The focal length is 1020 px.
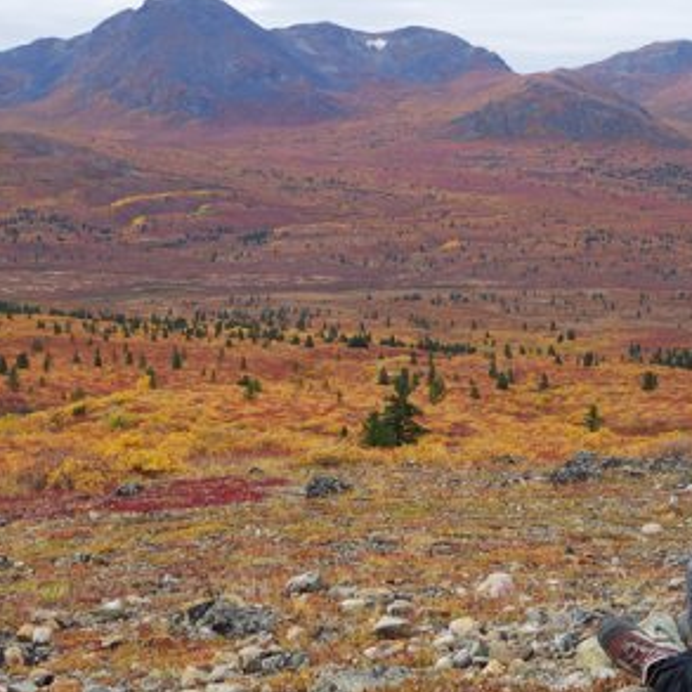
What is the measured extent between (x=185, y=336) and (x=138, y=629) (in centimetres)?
6333

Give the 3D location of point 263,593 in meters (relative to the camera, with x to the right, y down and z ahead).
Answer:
(-0.98, 2.81, 12.37)

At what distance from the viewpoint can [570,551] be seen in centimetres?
1437

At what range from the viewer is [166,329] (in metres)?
79.4

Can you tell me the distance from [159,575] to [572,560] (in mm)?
5331

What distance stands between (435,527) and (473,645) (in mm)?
7038

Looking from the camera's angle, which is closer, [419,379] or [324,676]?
[324,676]

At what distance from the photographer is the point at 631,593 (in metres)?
11.6

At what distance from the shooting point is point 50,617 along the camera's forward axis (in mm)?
11797

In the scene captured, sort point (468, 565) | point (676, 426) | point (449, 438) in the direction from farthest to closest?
point (676, 426)
point (449, 438)
point (468, 565)

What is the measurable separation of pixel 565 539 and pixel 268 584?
4.77 m

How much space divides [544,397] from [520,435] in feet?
48.9

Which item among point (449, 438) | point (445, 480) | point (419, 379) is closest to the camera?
point (445, 480)

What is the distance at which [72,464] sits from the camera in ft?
82.5

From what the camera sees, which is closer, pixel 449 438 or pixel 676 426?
pixel 449 438

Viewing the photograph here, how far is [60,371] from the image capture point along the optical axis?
52.9 meters

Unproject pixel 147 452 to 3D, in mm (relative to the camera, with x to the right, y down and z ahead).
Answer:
(-5287, 2741, 27632)

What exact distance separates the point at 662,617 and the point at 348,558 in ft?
20.3

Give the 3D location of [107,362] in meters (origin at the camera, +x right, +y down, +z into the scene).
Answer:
(-13.87, 0.87, 59.55)

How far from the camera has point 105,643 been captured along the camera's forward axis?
10.9 meters

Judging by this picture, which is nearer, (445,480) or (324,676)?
(324,676)

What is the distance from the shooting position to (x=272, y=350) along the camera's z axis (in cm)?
6625

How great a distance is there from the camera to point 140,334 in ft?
247
